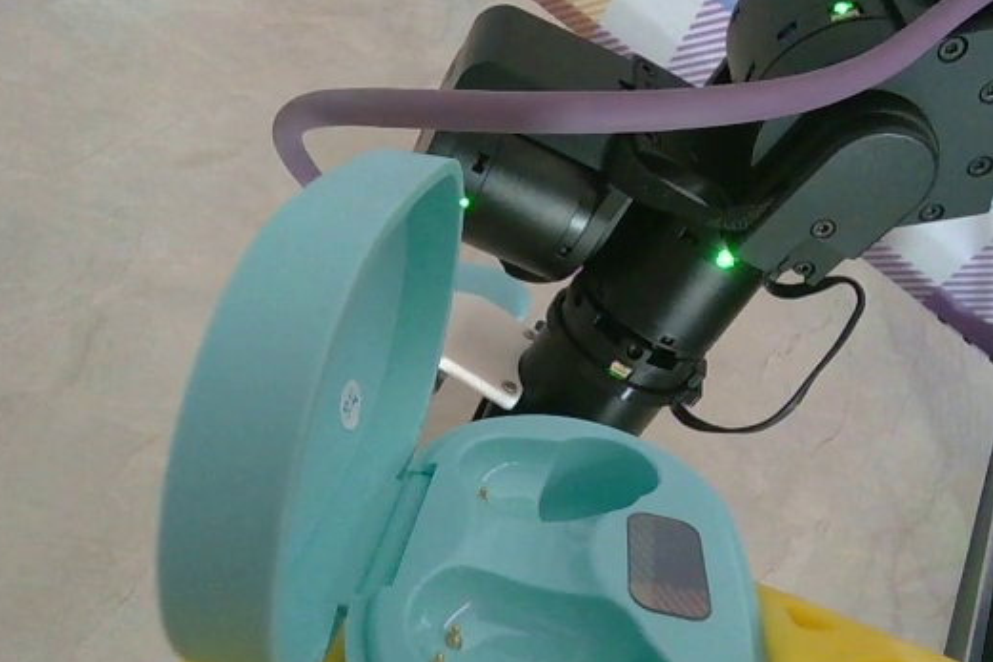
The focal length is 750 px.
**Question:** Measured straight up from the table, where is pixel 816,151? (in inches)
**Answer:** about 9.8 inches

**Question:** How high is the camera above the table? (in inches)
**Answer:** about 12.9 inches

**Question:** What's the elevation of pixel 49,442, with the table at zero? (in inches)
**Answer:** about 0.0 inches

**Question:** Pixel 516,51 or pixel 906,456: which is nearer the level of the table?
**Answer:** pixel 906,456

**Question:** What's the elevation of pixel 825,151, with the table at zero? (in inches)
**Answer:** about 9.9 inches

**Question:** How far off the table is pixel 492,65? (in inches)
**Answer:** about 8.8 inches

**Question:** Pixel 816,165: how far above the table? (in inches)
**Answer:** about 9.7 inches

